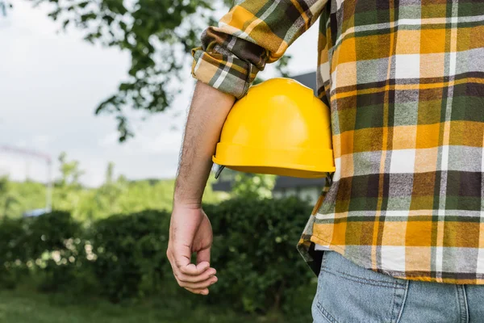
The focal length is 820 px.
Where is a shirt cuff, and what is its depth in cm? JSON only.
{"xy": [223, 72], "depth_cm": 152.3}
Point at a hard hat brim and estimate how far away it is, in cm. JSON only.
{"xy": [275, 160], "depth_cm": 152.7}
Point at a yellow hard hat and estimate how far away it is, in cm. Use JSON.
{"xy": [278, 132], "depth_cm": 153.9}
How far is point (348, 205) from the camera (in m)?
1.485
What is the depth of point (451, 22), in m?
1.445
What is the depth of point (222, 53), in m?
1.540
